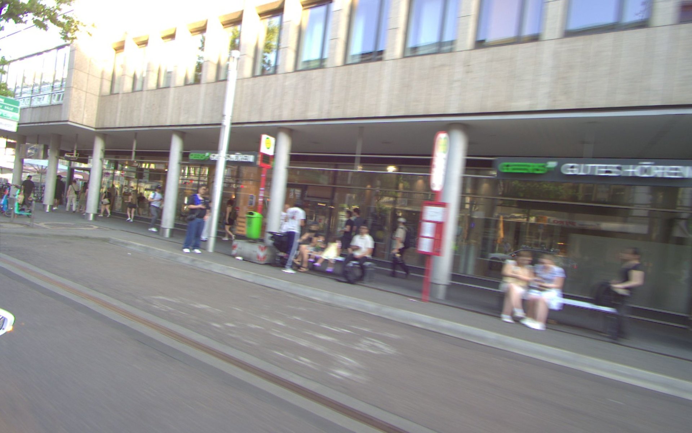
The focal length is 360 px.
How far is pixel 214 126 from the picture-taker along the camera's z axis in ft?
38.2

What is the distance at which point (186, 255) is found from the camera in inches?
372

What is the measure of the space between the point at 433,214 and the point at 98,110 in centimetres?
1547

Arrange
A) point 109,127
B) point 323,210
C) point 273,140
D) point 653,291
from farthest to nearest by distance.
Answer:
1. point 109,127
2. point 323,210
3. point 273,140
4. point 653,291

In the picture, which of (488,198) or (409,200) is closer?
(488,198)

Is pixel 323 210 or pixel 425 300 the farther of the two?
pixel 323 210

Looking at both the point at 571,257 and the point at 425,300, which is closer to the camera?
the point at 425,300

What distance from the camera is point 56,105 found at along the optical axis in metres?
15.1

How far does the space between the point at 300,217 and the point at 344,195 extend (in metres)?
8.33

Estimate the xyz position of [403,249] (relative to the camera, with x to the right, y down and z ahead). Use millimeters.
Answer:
(1618, 637, 10284)

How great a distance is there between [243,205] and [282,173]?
6278 mm

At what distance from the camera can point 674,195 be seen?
10.0 meters

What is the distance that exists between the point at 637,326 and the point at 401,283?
5.31 m

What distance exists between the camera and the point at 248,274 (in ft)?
25.8

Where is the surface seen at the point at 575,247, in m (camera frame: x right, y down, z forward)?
(6.08, 0.54, 9.49)

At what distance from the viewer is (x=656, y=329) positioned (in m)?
7.79

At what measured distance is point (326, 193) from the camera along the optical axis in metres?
17.5

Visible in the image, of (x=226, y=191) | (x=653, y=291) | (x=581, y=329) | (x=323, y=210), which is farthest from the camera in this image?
(x=226, y=191)

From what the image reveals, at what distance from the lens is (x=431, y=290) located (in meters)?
8.02

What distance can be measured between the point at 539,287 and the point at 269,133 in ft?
28.4

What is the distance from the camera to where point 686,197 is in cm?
884

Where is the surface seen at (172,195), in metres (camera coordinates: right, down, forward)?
(-6.43, -1.09, 13.05)

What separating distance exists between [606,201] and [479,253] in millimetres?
3428
